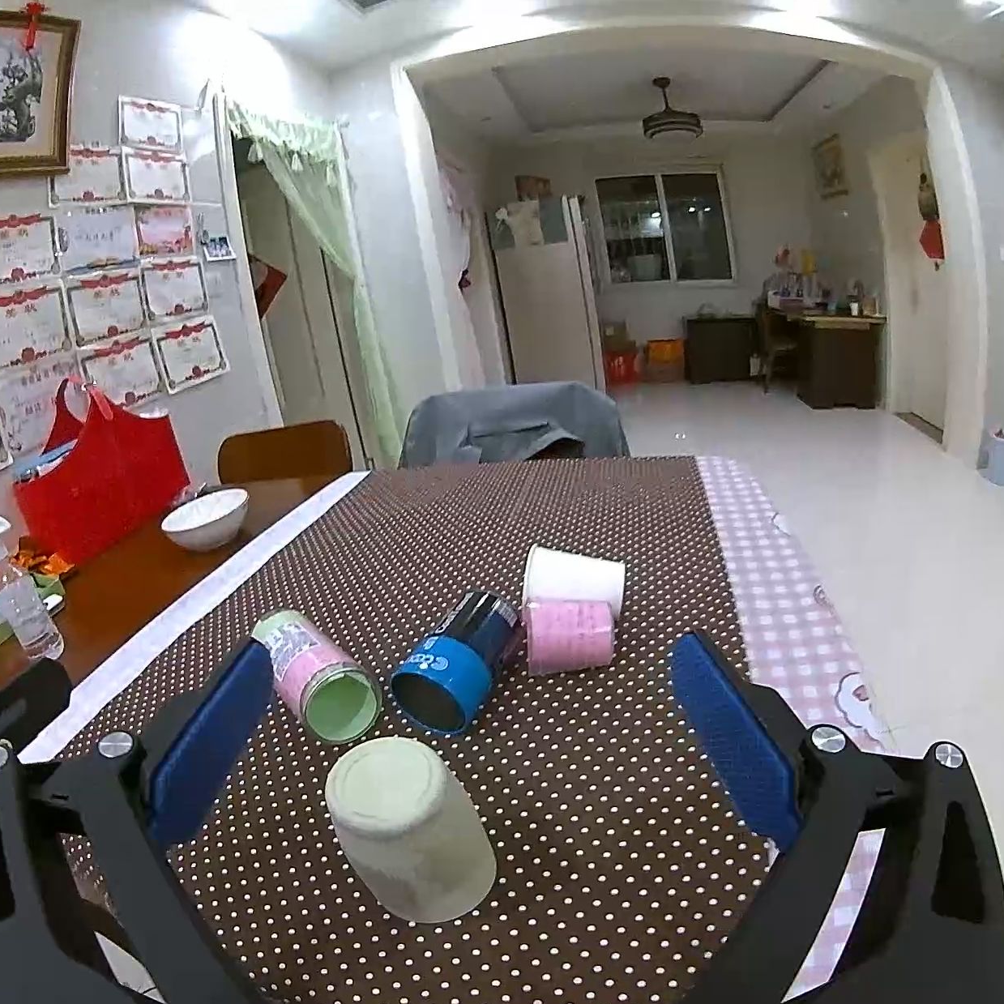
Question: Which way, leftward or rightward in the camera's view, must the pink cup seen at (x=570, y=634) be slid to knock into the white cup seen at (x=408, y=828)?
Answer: Leftward.

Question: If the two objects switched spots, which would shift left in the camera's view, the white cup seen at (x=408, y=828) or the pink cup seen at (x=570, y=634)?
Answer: The pink cup.

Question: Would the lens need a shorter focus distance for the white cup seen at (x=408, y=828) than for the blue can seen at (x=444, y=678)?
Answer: Yes.

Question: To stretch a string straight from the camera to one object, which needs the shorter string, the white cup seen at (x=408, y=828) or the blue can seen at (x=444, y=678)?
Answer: The white cup.

